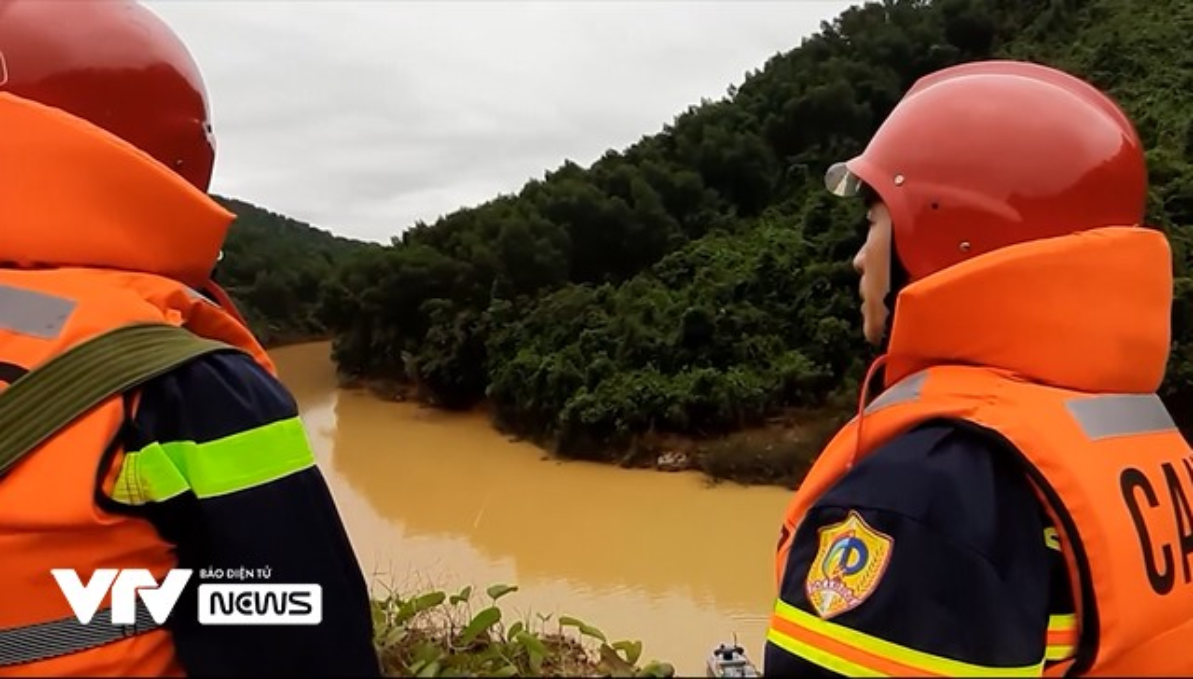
Input: How long is the red helmet at 996,163?
Output: about 0.29 m
